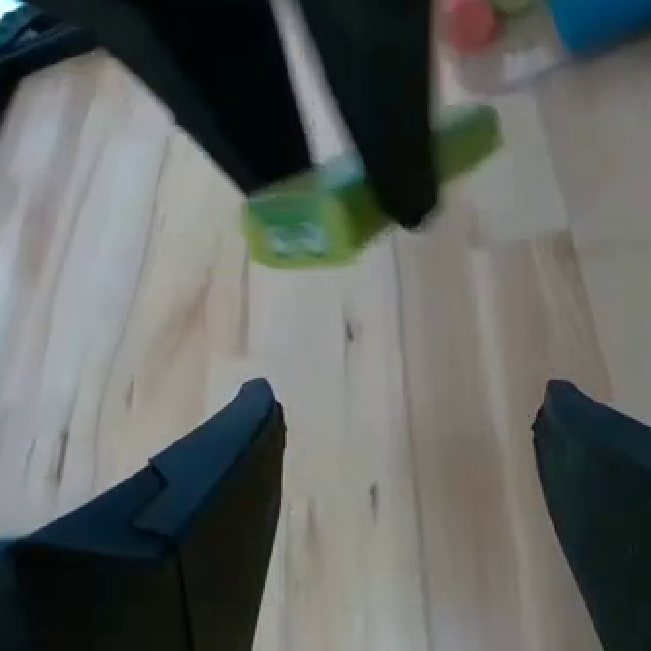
Estimate the sideways and vertical offset of the block located at (x=314, y=213) from the gripper's line of sight. Use cm. Return JSON. Positive means left and down.
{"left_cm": 1.6, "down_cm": -3.2}
Measured only along the gripper's pointing direction, how far away from the fingertips is the block located at (x=314, y=213) in cm? Return JSON.
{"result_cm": 1.8}
